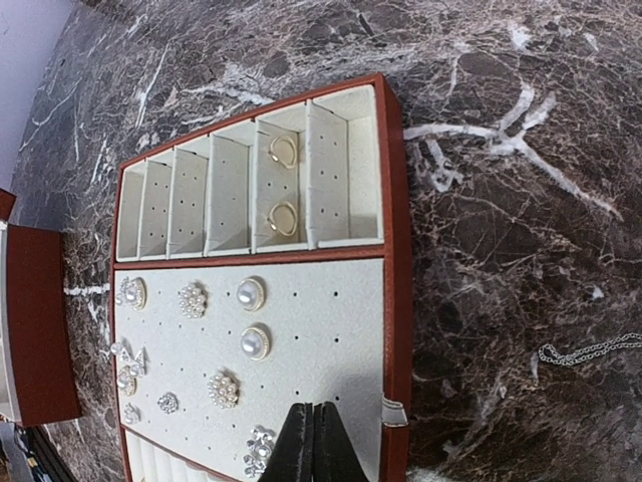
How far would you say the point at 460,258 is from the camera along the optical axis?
108 millimetres

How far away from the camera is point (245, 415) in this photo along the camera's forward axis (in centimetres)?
11.4

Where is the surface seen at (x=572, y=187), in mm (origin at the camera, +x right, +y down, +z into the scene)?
(87, -18, 91)

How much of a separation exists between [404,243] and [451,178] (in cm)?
3.1

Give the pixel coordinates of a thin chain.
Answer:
(587, 348)

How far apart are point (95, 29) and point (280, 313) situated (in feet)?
1.50

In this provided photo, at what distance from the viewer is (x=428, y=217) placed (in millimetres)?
115

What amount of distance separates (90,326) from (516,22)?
31.8cm

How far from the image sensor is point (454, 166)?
0.367 ft

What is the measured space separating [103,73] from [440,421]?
383 mm

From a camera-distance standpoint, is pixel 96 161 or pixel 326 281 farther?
pixel 96 161

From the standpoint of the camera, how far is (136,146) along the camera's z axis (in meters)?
0.21

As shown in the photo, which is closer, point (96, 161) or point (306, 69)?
point (306, 69)

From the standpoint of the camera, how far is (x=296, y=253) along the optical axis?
0.366ft

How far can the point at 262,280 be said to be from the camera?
0.12m

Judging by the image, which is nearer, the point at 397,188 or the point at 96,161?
the point at 397,188

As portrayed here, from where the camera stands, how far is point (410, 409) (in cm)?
10.8

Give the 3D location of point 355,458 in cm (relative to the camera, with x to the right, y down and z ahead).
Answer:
(1.0, 4.7, 6.4)
